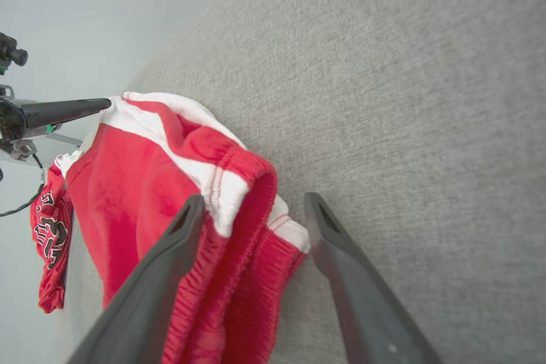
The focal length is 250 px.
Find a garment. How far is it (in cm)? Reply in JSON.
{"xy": [50, 215], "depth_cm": 41.8}
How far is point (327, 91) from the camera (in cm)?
12.3
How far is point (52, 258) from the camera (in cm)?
41.1
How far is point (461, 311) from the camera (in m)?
0.08
